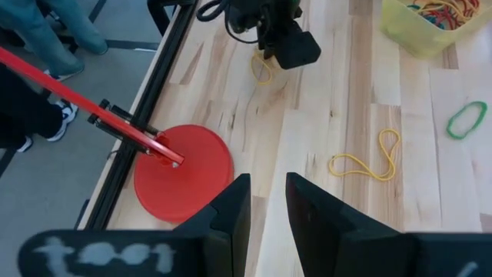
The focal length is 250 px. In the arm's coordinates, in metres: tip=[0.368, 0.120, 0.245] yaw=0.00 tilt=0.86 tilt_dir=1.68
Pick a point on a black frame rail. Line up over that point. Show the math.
Black frame rail: pixel (101, 211)
Spot straight below the gripper: (280, 247)
Offset right in the picture ≈ -0.253 m
Offset up in the picture ≈ 0.047 m
Picture right, in the arm's axes = (cos(yaw), sin(yaw)) = (cos(0.00), sin(0.00)) = (1.000, 0.000)
Picture up, in the arm's axes = (-sin(yaw), cos(yaw)) = (0.000, 1.000)
Move = offset right · picture right + offset up · picture up = -0.253 · (1.000, 0.000) + 0.047 · (0.000, 1.000) = (-0.253, 0.047) m
Target = tip + move = (0.368, 0.120) + (-0.253, 0.047) = (0.115, 0.167) m
Length of the move = √((-0.253)² + 0.047²) = 0.257 m
Lined up already (within 0.02 m)? 0.257 ≥ 0.02, so no
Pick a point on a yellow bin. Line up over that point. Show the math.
Yellow bin: pixel (417, 35)
Spot straight below the gripper: (280, 247)
Offset right in the picture ≈ 0.235 m
Offset up in the picture ≈ 0.299 m
Picture right, in the arm's axes = (cos(yaw), sin(yaw)) = (cos(0.00), sin(0.00)) = (1.000, 0.000)
Picture up, in the arm's axes = (-sin(yaw), cos(yaw)) = (0.000, 1.000)
Move = offset right · picture right + offset up · picture up = 0.235 · (1.000, 0.000) + 0.299 · (0.000, 1.000) = (0.235, 0.299) m
Target = tip + move = (0.368, 0.120) + (0.235, 0.299) = (0.603, 0.419) m
Length of the move = √(0.235² + 0.299²) = 0.380 m
Lined up already (within 0.02 m)? 0.380 ≥ 0.02, so no
